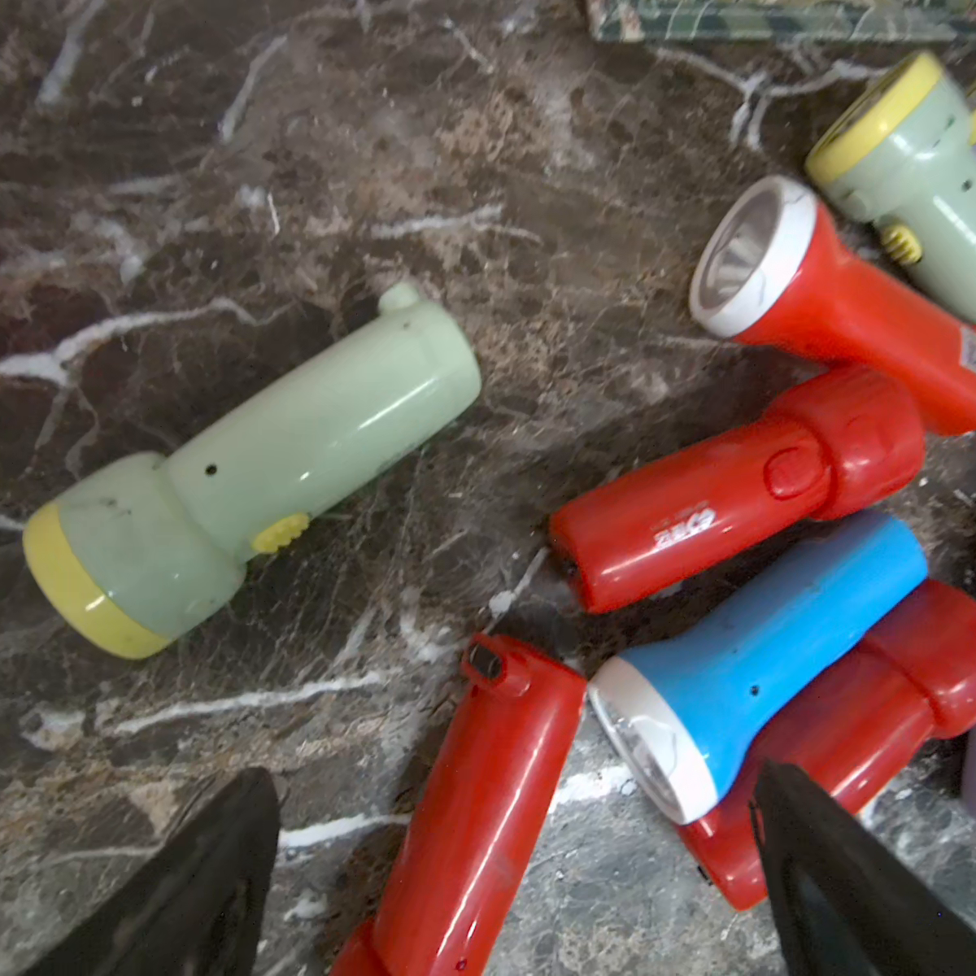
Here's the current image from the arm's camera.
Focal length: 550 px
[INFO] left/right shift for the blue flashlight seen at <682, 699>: 48 millimetres to the right.
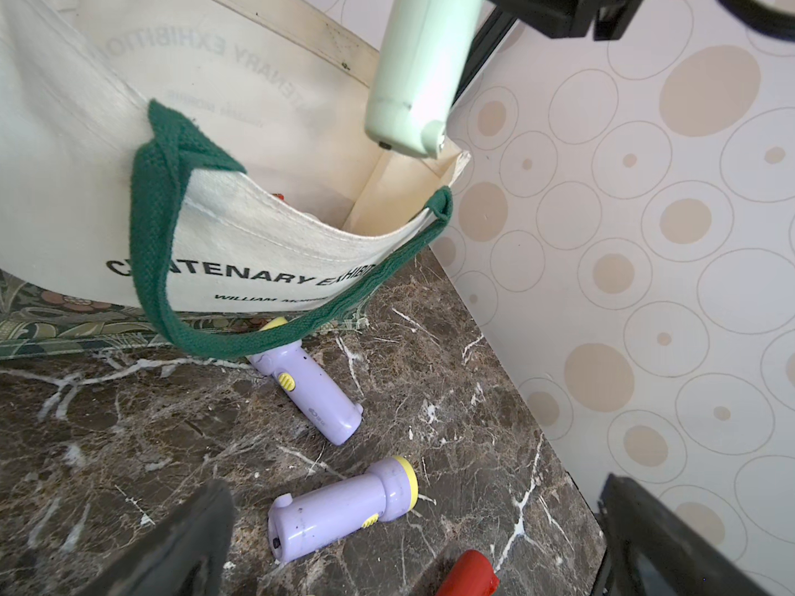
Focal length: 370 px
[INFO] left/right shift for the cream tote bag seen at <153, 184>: 97 millimetres to the left.
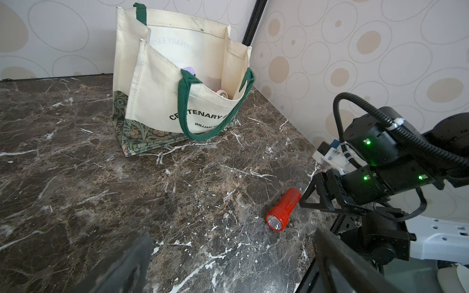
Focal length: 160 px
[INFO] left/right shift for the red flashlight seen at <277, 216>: 100 millimetres to the right.
